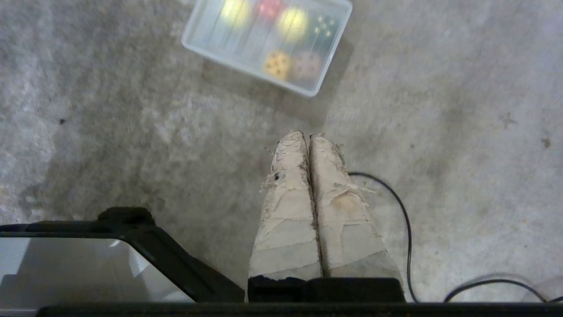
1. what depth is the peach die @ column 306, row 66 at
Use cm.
About 52cm
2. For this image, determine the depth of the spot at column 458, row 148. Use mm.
About 551mm
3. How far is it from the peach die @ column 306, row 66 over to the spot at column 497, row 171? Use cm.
About 43cm
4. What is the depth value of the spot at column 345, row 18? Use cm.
About 49cm
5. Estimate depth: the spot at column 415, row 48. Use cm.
About 56cm
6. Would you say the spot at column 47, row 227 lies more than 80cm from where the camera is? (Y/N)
N
